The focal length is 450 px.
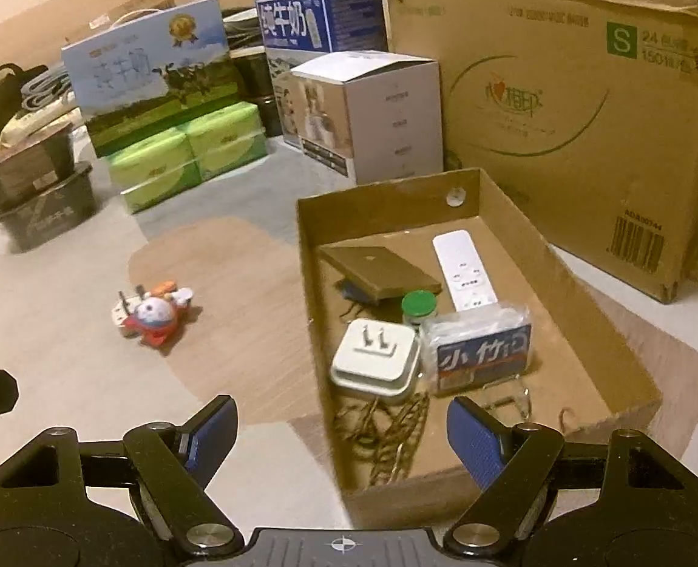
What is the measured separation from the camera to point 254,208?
0.619m

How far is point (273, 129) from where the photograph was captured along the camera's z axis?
2.716 feet

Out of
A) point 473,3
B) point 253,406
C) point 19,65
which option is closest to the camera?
point 253,406

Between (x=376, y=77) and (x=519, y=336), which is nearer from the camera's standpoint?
(x=519, y=336)

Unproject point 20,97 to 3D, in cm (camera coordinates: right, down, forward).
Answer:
(-115.4, -66.7, 118.8)

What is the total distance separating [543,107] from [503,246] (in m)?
0.155

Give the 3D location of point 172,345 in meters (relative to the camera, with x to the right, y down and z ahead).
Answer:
(-0.175, 0.061, 0.424)

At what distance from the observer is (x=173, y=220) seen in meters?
0.630

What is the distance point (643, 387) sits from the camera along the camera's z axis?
0.251 metres

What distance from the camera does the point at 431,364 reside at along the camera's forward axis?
0.323 metres

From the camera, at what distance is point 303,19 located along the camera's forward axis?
55.9 centimetres

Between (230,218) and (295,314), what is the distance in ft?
0.759

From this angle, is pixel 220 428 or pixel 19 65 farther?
pixel 19 65

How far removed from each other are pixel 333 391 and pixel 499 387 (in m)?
0.131

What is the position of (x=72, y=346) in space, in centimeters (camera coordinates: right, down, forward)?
(-31.3, 6.9, 44.2)

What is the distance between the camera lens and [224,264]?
521 mm

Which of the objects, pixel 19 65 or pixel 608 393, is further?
pixel 19 65

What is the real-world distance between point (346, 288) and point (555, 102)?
0.896 feet

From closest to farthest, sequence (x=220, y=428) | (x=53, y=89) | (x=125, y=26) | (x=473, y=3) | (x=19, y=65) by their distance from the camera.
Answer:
(x=220, y=428) < (x=473, y=3) < (x=125, y=26) < (x=53, y=89) < (x=19, y=65)

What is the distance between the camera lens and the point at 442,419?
1.063 ft

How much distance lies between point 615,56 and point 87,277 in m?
0.658

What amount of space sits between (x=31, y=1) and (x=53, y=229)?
1.307 metres

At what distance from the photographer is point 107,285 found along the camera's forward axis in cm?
52.4
